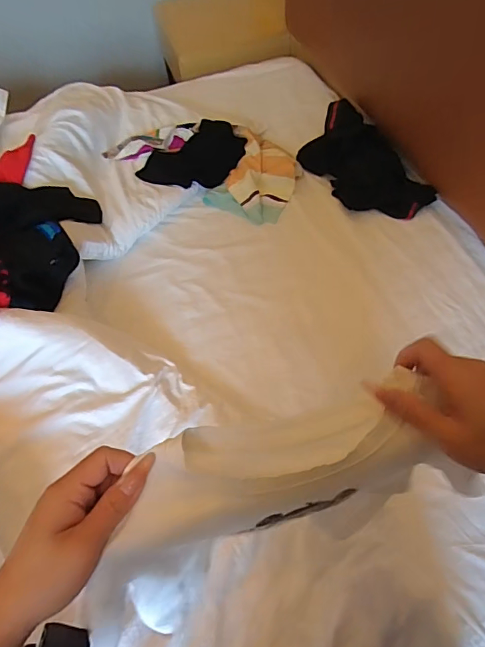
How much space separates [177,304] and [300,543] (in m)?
0.59

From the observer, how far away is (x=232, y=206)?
3.862 feet

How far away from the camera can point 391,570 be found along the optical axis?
64.4cm

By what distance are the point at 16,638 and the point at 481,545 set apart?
26.14 inches

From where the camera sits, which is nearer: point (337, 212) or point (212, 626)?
point (212, 626)

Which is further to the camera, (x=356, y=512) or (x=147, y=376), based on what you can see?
(x=147, y=376)

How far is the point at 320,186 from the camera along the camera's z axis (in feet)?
3.86

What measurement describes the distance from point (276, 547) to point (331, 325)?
0.45 m

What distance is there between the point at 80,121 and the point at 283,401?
1.03 metres

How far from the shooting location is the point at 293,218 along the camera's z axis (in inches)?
44.93

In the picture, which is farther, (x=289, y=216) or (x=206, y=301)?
(x=289, y=216)

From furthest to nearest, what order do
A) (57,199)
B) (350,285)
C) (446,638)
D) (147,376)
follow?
(57,199), (350,285), (147,376), (446,638)

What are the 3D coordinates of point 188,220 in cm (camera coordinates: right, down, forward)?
(-14.6, -27.7, 117.3)

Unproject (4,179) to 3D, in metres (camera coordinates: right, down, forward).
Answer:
(-0.607, -0.368, 1.108)

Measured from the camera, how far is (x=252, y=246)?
43.81 inches

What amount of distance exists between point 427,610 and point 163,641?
0.38 m

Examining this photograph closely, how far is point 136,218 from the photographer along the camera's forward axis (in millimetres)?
1144

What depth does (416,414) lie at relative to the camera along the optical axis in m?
0.31

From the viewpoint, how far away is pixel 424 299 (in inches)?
36.44

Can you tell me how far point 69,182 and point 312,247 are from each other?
0.67m

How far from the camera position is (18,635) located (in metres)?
0.26

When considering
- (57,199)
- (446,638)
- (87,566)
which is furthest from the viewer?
(57,199)

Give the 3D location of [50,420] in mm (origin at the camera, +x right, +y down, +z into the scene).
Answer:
(-337, 171, 765)
